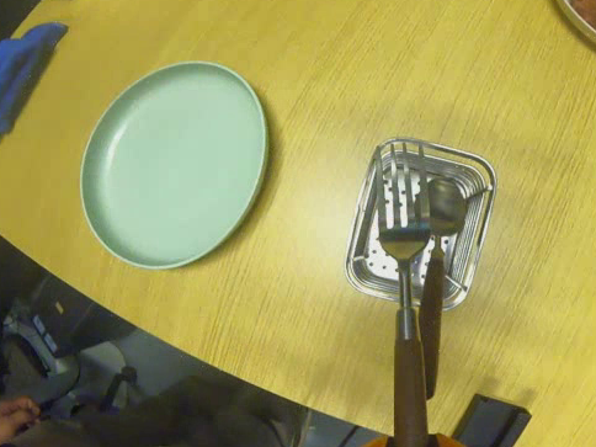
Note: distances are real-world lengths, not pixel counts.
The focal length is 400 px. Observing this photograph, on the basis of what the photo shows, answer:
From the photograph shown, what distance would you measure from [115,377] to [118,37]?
1.216 m

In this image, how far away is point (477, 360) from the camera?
0.290 meters

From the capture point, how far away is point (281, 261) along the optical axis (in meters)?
0.345

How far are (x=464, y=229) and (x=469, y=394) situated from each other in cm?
16.2

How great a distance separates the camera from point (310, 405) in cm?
32.4

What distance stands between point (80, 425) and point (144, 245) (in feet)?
0.918

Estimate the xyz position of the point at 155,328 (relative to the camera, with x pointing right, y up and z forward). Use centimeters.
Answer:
(-14.7, -11.0, 37.4)

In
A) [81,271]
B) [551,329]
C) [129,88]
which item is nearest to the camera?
[551,329]

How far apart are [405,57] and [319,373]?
33.5cm

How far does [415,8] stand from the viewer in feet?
1.118

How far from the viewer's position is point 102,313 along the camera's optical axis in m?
1.031

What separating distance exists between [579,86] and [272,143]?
0.954 ft

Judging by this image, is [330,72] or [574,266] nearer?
[574,266]

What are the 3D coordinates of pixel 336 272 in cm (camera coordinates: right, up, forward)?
(3.2, -4.6, 33.1)

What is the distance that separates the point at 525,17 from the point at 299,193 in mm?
303

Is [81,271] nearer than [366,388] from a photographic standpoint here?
No

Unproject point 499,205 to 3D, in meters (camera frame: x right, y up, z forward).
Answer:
(0.162, 0.022, 0.301)

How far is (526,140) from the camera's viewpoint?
0.301 m

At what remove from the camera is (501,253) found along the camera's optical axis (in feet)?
0.972

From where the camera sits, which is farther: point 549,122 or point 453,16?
point 453,16

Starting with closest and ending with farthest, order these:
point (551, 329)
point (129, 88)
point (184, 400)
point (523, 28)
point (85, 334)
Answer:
point (551, 329) → point (523, 28) → point (129, 88) → point (184, 400) → point (85, 334)

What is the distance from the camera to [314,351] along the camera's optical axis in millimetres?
329

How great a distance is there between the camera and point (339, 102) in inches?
13.70
